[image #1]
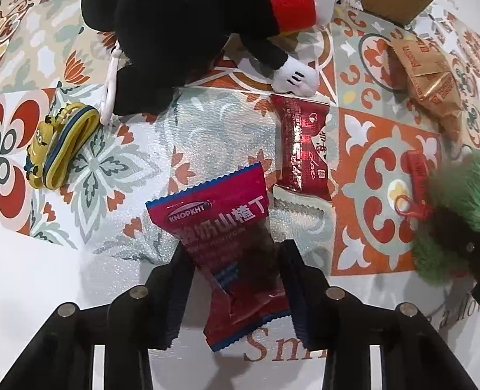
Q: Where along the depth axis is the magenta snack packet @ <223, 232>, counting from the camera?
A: 11.0 cm
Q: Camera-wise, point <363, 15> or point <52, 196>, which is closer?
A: Point <52, 196>
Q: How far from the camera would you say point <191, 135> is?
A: 13.1 cm
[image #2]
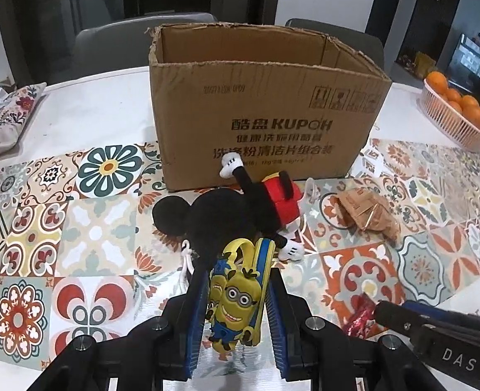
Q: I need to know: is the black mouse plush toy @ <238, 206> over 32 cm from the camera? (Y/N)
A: N
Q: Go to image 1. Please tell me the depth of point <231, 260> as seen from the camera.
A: 11.3 cm
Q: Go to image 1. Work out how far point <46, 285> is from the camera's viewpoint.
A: 11.8 cm
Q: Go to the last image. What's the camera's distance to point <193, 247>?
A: 21.3 cm
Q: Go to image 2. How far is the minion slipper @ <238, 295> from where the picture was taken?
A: 9.5 cm
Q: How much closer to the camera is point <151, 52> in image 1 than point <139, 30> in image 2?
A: 38.5 cm
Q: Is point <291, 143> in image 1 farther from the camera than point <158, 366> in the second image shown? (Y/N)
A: Y
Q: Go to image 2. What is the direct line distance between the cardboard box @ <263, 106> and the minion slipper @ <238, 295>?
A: 16.9 cm
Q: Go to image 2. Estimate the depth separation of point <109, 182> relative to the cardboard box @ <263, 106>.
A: 7.2 cm
